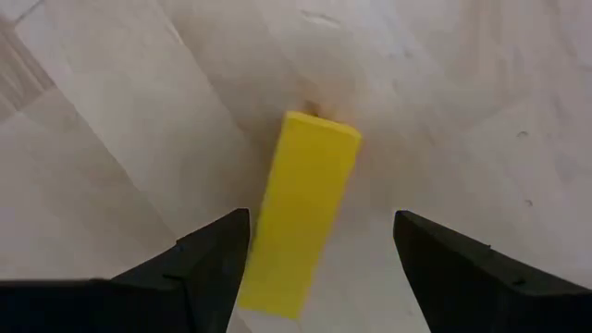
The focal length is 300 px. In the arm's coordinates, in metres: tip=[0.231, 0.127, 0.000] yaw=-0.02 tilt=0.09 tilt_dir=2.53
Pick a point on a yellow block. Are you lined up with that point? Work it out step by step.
Yellow block: pixel (319, 142)
Spot straight below the gripper: (326, 218)
Offset right in the image ≈ -0.004 m
Offset up in the image ≈ 0.030 m
Image right, in the arm's axes = (cos(yaw), sin(yaw)) = (cos(-0.02), sin(-0.02)) = (1.000, -0.020)
Image up, in the arm's axes = (-sin(yaw), cos(yaw)) = (0.020, 1.000)
Move = offset right * image right + offset up * image up = -0.004 * (1.000, -0.020) + 0.030 * (0.020, 1.000) = (-0.003, 0.030) m
Goal = tip + move = (0.231, 0.127) + (-0.003, 0.030) = (0.228, 0.157) m
Distance to move = sqrt((-0.003)^2 + 0.030^2) = 0.030 m
Lined up (within 0.02 m)? 0.030 >= 0.02, so no
